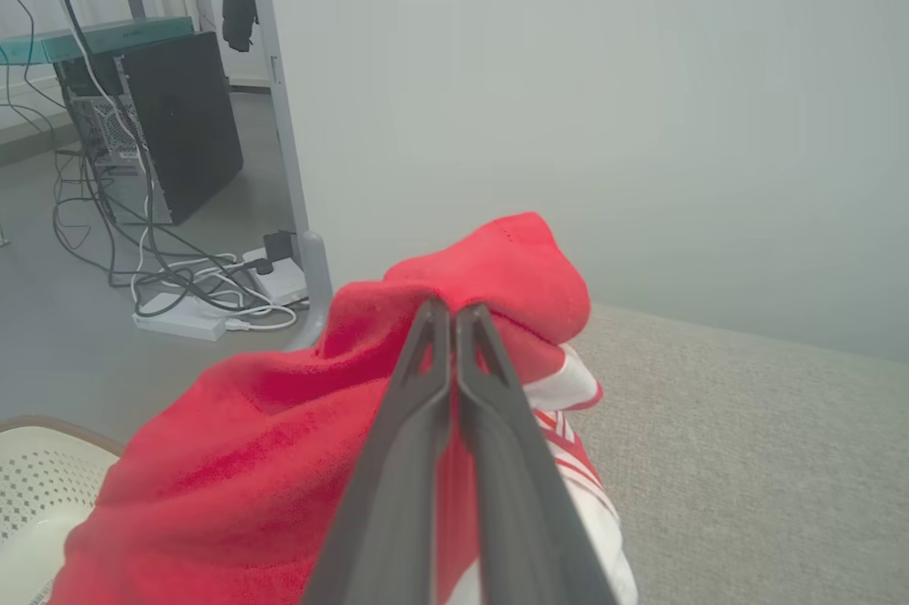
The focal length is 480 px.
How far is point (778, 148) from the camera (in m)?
0.520
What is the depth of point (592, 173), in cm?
59.9
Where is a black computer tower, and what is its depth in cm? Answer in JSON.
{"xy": [162, 74], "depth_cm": 117.7}
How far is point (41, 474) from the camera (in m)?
0.562
